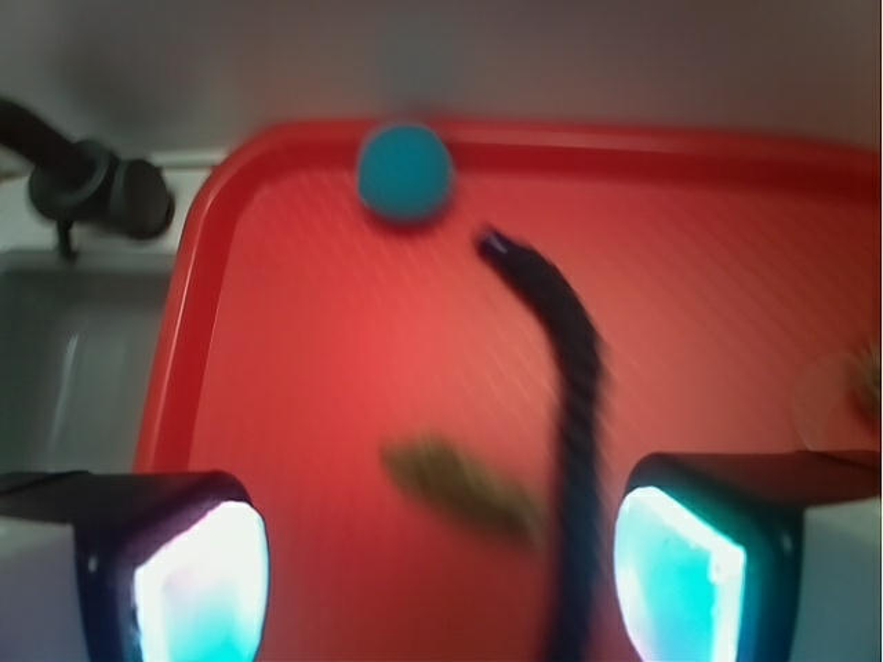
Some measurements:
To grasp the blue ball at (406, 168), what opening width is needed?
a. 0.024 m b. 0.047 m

b

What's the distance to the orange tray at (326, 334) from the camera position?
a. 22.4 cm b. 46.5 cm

a

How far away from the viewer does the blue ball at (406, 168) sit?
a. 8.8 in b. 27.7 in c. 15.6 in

a

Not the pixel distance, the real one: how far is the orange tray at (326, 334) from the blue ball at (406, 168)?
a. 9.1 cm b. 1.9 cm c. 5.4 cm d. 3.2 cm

a

